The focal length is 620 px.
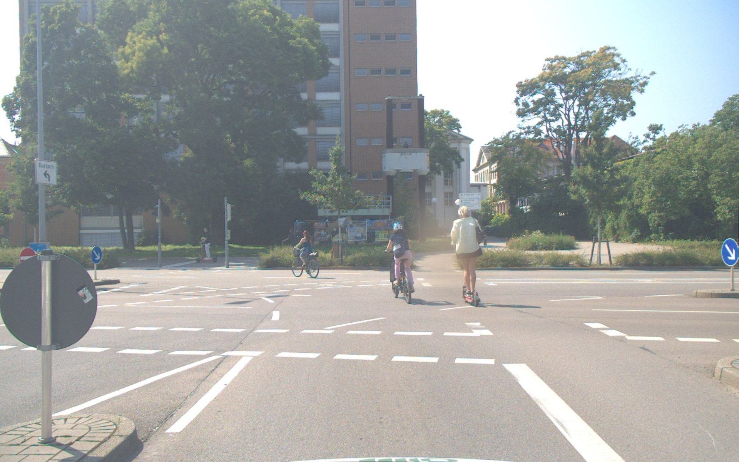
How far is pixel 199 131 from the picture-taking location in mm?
39609

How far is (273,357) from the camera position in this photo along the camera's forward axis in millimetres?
7079

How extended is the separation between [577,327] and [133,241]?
41.9 metres

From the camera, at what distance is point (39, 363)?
23.3ft

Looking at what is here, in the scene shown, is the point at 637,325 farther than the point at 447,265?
No

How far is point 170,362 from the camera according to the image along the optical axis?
6.94 metres

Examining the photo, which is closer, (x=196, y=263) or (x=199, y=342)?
(x=199, y=342)

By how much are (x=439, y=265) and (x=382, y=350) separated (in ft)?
72.7

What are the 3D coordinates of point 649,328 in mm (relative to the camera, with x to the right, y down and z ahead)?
(3874, 1367, 8808)

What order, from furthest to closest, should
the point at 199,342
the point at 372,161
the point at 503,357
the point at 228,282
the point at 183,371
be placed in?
1. the point at 372,161
2. the point at 228,282
3. the point at 199,342
4. the point at 503,357
5. the point at 183,371

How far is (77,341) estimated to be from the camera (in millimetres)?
8552

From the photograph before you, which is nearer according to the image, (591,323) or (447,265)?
(591,323)

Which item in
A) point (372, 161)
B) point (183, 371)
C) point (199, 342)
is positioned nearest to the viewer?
point (183, 371)

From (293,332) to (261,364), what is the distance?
2141mm

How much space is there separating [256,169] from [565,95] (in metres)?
33.2

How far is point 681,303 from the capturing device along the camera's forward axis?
12060 mm

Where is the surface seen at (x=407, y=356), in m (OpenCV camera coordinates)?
(0.36, 1.41, 7.10)

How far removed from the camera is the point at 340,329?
920cm

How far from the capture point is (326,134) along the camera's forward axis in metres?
68.2

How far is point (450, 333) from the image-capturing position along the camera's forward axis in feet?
28.3

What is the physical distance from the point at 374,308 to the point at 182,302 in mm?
4853

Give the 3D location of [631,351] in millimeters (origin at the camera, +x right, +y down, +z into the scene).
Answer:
(2980, 1378, 7250)

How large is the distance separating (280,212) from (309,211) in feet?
7.62
